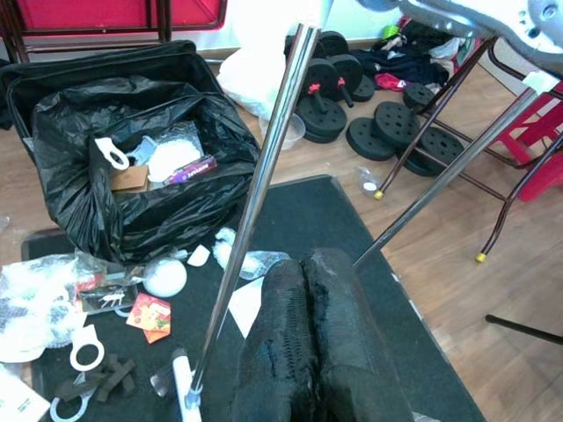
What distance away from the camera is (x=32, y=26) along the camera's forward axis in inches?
33.72

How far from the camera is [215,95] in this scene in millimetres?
850

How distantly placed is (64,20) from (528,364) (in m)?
1.566

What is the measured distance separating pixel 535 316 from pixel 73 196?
1.321m

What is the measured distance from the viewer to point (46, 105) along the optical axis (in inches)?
27.86

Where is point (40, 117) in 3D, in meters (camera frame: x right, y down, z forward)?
(-0.495, -0.184, 0.691)

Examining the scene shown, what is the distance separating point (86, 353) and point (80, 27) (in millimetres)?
805

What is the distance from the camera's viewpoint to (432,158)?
1.197 metres

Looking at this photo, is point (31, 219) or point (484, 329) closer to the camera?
point (31, 219)

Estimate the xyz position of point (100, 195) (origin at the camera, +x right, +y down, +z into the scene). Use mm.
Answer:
(-355, -27, 655)

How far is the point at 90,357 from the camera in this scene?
2.213ft

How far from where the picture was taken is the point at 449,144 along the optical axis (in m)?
1.308

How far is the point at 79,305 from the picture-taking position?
0.709m

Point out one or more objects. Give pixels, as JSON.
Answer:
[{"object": "pole", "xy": [256, 189]}]

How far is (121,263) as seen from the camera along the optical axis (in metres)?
0.696

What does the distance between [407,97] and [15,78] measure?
1354mm

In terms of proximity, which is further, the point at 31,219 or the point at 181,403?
the point at 31,219

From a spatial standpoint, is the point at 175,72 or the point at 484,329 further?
the point at 484,329
